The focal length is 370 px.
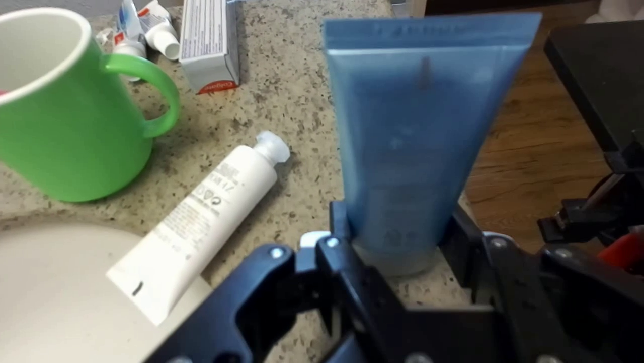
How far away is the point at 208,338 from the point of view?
0.084 m

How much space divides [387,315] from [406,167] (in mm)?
51

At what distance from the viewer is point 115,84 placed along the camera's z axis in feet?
0.647

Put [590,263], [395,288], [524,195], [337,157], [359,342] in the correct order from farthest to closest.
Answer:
1. [524,195]
2. [337,157]
3. [395,288]
4. [590,263]
5. [359,342]

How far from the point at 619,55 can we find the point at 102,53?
419 millimetres

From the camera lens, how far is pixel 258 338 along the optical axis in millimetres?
101

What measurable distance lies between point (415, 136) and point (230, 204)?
0.380 feet

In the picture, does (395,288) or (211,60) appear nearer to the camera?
(395,288)

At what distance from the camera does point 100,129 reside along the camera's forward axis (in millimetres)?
194

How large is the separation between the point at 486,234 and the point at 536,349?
64mm

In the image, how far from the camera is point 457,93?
96mm

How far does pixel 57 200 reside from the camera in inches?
9.07

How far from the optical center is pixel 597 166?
4.242 ft

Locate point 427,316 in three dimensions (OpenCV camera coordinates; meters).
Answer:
(0.025, 0.033, 0.092)

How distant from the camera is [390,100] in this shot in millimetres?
99

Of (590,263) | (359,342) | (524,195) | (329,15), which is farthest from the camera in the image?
(524,195)

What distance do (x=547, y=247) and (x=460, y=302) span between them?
0.067 meters

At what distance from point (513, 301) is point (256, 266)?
0.070 meters

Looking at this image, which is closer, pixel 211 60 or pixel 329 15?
pixel 211 60

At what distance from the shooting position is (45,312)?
19.7 centimetres

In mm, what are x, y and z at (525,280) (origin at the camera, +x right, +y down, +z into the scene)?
(53, 26, 98)

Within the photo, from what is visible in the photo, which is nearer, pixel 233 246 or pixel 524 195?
pixel 233 246

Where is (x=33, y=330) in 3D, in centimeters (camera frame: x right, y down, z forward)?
(-15.1, 7.6, 19.1)
